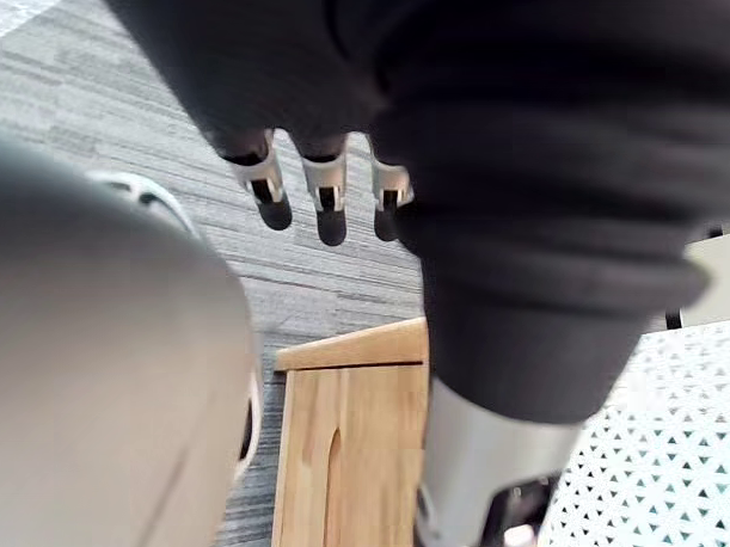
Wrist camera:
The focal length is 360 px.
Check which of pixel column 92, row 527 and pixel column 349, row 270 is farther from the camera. Pixel column 349, row 270 sits farther back.
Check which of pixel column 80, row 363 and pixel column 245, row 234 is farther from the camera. Pixel column 245, row 234 sits farther back.
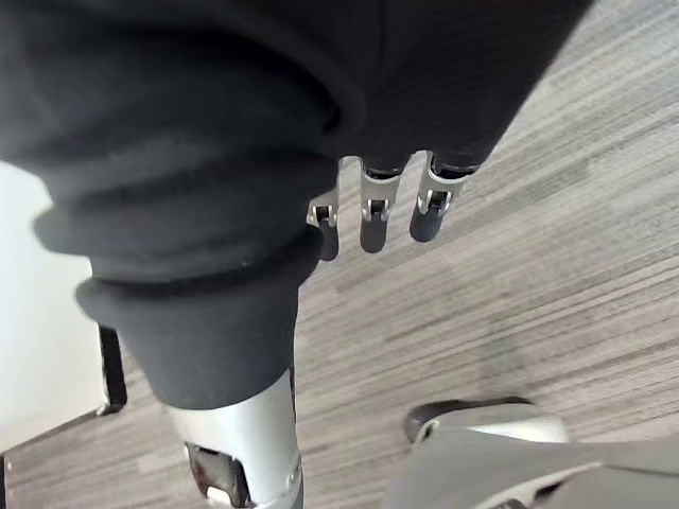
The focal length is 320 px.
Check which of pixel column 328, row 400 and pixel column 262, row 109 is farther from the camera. Pixel column 328, row 400 sits farther back.
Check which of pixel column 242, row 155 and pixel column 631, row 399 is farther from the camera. Pixel column 631, row 399 sits farther back.
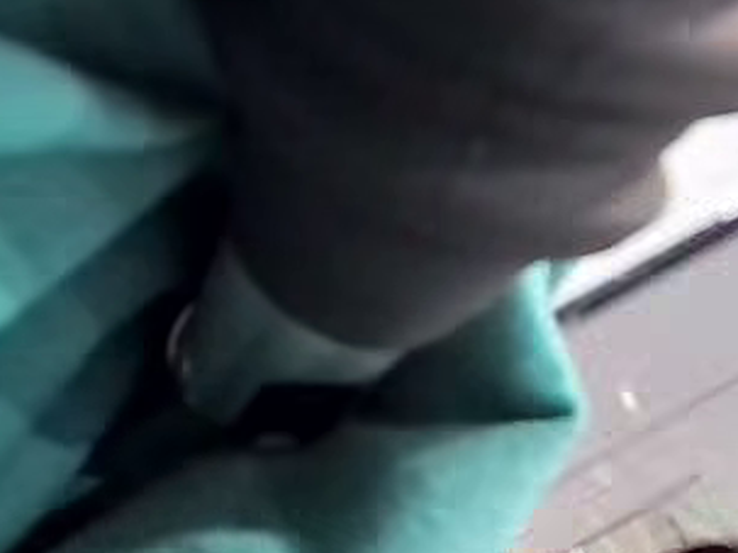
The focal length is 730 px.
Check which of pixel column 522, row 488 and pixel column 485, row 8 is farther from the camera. Pixel column 522, row 488 sits farther back.
